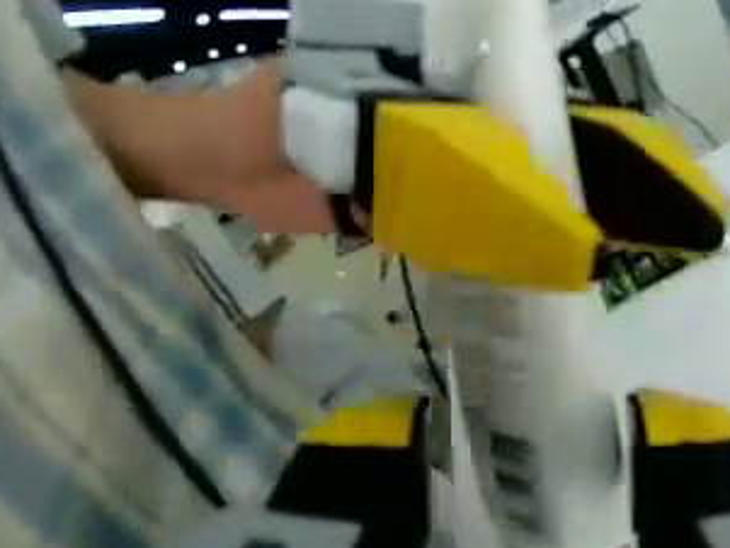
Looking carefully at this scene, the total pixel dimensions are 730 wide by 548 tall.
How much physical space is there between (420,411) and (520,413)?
0.020m

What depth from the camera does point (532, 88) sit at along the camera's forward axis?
0.275ft

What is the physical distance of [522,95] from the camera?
0.276ft

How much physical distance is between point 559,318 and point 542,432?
2.6 centimetres

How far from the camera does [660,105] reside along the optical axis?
65.26 inches

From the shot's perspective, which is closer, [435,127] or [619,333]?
[435,127]

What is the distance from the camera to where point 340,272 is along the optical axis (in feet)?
10.053

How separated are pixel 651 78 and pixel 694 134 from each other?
308 mm

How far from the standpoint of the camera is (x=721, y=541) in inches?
1.98

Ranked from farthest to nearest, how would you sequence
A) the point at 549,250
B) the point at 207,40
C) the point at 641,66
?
the point at 207,40, the point at 641,66, the point at 549,250

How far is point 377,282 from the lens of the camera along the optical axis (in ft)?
8.680

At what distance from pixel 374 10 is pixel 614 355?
280 mm

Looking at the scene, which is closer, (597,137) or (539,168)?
(539,168)

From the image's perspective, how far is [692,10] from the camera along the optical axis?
143.0 centimetres

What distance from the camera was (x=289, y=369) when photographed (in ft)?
2.733

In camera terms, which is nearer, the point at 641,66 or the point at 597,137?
the point at 597,137

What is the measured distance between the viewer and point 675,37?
4.908ft

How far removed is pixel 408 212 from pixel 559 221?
0.128ft

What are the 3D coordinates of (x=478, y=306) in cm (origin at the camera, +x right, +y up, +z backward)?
(2.3, -0.7, -10.3)

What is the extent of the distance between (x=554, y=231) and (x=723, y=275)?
0.327 meters

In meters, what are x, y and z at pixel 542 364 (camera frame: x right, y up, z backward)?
(0.034, -0.019, -0.096)

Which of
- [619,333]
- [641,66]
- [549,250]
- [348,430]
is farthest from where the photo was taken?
[641,66]

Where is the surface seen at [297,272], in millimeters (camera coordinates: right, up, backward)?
(-473, -3, -3519)
